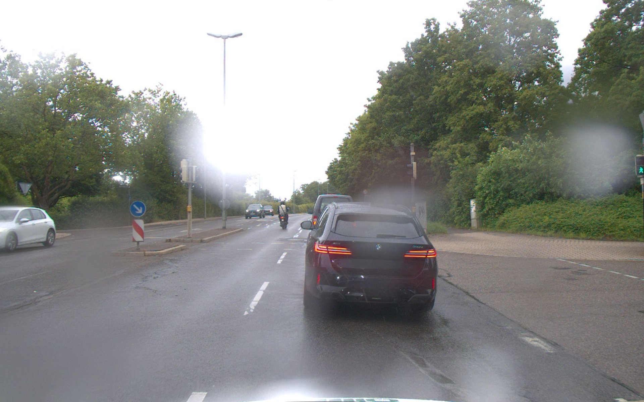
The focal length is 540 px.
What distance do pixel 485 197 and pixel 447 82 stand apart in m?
12.2

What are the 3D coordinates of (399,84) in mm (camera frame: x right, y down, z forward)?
(5457, -8067, 40596)

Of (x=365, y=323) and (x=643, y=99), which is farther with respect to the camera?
(x=643, y=99)

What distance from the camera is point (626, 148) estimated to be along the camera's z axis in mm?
25355

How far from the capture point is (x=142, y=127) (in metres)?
56.9

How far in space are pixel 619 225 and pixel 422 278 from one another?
17400mm

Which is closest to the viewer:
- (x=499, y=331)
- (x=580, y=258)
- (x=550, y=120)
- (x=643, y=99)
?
(x=499, y=331)

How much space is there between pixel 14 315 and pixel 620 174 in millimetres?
23246

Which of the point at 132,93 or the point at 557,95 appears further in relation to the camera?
the point at 132,93

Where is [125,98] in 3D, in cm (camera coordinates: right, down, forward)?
(-1724, -809, 4619)

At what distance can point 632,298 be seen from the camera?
28.8ft

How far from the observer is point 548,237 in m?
20.9

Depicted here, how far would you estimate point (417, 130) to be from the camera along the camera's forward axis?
43.0 metres

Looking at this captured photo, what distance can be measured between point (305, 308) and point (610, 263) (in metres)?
10.3

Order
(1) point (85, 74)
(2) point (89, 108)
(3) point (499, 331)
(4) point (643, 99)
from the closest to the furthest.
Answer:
(3) point (499, 331) < (4) point (643, 99) < (2) point (89, 108) < (1) point (85, 74)

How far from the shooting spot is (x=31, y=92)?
1928 inches

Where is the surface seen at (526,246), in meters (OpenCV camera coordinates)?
(6.60, 1.55, 17.93)

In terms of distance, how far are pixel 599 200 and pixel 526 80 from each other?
43.2ft

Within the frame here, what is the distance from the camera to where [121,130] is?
4657 cm

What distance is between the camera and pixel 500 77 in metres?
32.0

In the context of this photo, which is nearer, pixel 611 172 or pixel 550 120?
pixel 611 172

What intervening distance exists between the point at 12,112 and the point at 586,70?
39.8 metres

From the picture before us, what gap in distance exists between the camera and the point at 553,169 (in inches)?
939
